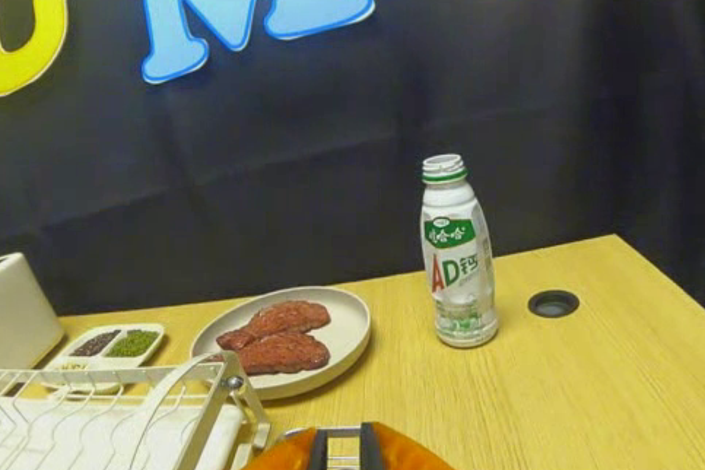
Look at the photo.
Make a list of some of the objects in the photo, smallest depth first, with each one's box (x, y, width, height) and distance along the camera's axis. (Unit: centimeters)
- white green bottle: [419, 153, 79, 194], 37.1 cm
- brown cooked meat: [238, 333, 92, 44], 44.2 cm
- white round plate: [190, 286, 181, 117], 47.5 cm
- brown cooked meat: [245, 299, 85, 38], 51.2 cm

